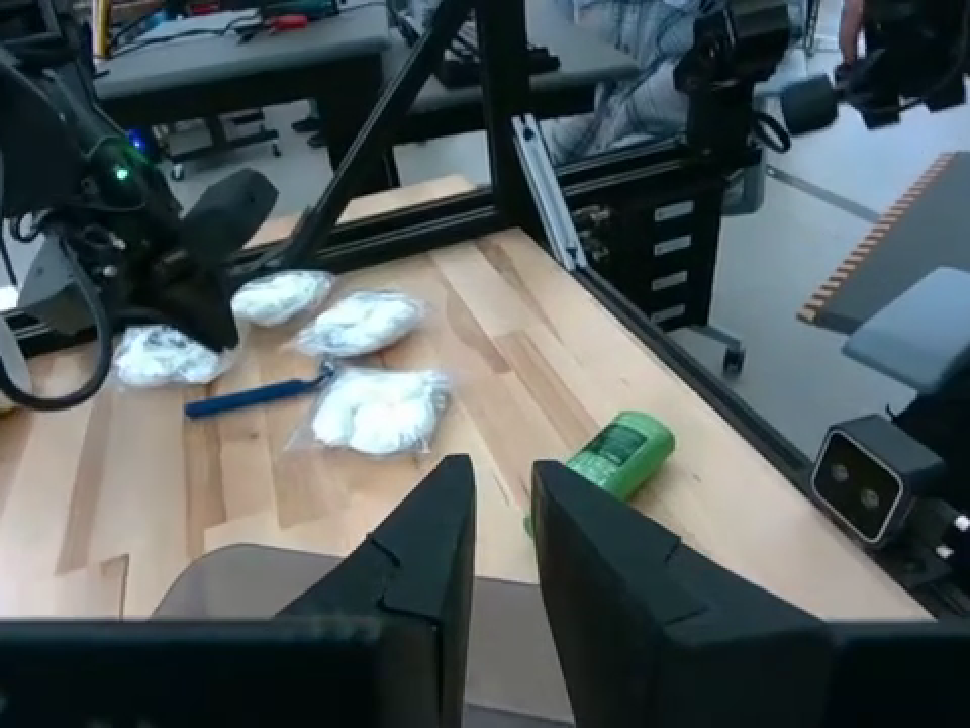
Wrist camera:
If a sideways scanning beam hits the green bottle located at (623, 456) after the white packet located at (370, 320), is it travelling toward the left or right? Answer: Right
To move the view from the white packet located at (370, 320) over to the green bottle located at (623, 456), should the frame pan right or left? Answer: Right
